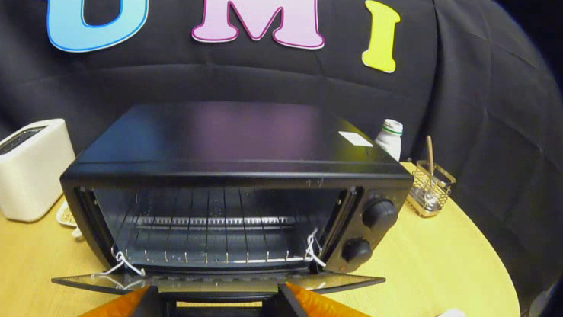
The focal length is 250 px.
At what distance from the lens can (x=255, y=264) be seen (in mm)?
278

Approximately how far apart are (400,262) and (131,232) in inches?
16.92

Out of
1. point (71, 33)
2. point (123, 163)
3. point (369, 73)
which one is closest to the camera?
point (123, 163)

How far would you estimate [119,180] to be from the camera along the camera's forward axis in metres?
0.164

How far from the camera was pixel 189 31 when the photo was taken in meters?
0.533

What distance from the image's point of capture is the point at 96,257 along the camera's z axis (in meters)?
0.259

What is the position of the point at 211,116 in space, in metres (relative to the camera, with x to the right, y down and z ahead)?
(-0.086, -0.063, 0.306)

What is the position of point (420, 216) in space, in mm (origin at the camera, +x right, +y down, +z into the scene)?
(328, 132, 495)

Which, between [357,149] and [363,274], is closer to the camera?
[357,149]

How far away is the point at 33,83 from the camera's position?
401mm

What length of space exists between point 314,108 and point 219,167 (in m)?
0.258

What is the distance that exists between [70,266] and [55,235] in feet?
0.298

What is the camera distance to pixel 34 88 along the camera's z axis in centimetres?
40.9

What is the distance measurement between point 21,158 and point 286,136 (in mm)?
414

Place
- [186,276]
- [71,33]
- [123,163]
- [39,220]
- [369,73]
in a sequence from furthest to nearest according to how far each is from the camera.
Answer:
[369,73] > [71,33] > [39,220] > [186,276] > [123,163]

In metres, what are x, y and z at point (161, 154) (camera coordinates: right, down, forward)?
(-0.103, -0.006, 0.199)

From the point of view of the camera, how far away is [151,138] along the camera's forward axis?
0.748 ft

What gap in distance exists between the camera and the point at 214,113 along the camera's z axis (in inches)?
12.46

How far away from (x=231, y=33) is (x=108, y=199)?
0.566m

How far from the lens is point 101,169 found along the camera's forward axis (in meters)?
0.164

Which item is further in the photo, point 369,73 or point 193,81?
point 369,73

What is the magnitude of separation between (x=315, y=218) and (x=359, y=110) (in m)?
0.638
